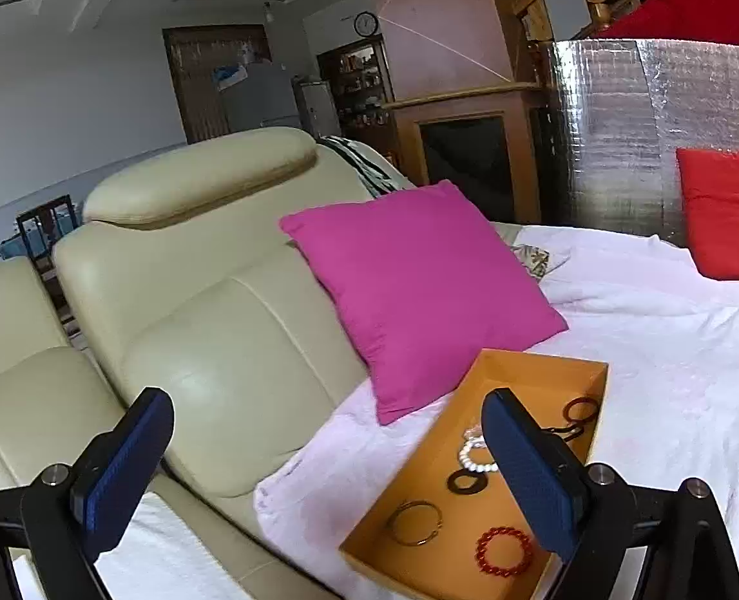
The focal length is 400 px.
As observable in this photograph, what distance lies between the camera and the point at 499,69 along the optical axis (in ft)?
2.918

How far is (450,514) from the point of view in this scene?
403mm

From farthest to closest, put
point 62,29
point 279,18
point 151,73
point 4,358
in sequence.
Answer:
point 279,18
point 151,73
point 62,29
point 4,358

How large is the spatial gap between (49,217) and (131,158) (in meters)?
2.037

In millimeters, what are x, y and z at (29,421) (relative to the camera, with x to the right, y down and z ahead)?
(-506, 196, 413)

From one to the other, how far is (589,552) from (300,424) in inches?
21.27

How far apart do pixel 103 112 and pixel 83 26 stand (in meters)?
1.018

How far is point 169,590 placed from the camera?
328mm

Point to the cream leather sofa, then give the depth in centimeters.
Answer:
(196,304), 57.9 centimeters

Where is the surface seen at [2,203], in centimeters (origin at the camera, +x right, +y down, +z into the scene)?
(-324.2, -84.1, 231.0)

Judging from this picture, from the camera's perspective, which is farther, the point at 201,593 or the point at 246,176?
the point at 246,176

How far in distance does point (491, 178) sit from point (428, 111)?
269 millimetres

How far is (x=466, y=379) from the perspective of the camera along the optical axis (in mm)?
533

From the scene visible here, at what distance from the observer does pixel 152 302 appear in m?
0.571

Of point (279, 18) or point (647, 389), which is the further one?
point (279, 18)

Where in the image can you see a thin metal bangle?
(415, 524)

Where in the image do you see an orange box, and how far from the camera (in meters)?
(522, 368), 0.556 meters

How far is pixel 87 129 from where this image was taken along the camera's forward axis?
286.5 cm

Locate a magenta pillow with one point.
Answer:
(419, 284)

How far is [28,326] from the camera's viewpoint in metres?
0.513

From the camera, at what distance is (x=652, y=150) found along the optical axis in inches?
35.45
